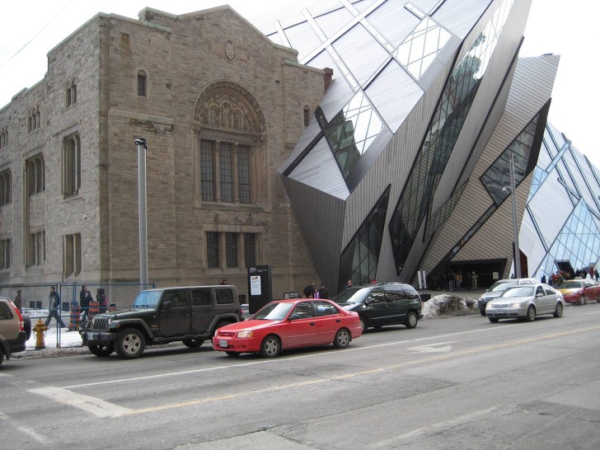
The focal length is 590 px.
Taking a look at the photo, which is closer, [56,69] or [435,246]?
[56,69]

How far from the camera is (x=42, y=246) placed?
35.1m

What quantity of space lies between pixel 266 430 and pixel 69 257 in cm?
2665

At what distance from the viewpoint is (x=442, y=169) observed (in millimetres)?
37156

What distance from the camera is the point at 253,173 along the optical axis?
116 feet

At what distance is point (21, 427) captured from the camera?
7.29m

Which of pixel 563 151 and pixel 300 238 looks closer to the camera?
pixel 300 238

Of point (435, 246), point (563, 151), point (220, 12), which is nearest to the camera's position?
point (220, 12)

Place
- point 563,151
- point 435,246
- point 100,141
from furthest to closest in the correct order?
1. point 563,151
2. point 435,246
3. point 100,141

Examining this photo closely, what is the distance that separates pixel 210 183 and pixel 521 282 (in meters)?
17.4

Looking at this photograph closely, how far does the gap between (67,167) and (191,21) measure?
1046cm

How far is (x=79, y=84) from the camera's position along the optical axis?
30.0 meters

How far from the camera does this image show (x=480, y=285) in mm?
45062

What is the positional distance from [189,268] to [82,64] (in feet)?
38.3

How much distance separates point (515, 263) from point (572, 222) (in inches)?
766

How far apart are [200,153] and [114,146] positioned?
5730 millimetres

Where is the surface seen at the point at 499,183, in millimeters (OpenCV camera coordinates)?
(14853, -3106, 43781)

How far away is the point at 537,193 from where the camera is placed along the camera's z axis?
166 feet

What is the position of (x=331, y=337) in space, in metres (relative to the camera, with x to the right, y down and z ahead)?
(0.80, 2.83, 14.78)

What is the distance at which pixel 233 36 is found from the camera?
34.1 m

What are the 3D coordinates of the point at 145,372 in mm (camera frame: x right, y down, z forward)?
(-3126, 2992, 11867)

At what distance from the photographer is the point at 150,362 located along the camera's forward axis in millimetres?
13859
